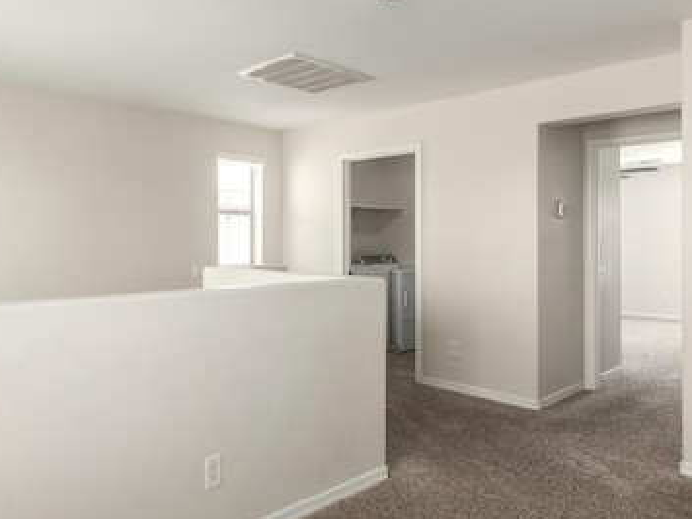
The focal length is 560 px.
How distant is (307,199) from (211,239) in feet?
3.74

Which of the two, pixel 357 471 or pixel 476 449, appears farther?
pixel 476 449

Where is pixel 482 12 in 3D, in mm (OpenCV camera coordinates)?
(676, -1277, 2981)

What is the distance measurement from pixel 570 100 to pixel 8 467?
4105 millimetres

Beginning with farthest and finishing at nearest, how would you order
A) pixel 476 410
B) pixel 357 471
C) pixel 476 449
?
1. pixel 476 410
2. pixel 476 449
3. pixel 357 471

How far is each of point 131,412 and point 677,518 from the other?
2.54 meters

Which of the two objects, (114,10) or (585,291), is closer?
(114,10)

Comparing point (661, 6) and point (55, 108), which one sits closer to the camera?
point (661, 6)

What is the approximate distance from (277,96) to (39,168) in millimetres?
1971

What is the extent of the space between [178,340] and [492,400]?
3.23 metres

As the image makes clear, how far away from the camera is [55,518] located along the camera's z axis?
68.4 inches

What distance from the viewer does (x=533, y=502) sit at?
295 centimetres

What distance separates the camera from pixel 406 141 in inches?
199

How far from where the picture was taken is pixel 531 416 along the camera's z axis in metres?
4.31

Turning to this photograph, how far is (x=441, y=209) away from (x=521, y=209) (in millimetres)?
662

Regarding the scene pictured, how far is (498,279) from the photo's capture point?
4623 millimetres

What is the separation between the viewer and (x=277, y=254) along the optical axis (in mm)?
6033

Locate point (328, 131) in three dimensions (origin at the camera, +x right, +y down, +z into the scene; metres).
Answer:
(-0.21, -1.30, 5.64)

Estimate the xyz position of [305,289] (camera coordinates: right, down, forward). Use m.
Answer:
(-0.21, 0.14, 2.60)

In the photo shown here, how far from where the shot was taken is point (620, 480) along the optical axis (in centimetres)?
328

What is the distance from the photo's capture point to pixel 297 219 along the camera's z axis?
5.93m

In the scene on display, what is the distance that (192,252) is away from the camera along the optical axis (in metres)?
5.09

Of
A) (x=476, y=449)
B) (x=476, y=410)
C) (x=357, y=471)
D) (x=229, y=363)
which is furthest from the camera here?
(x=476, y=410)
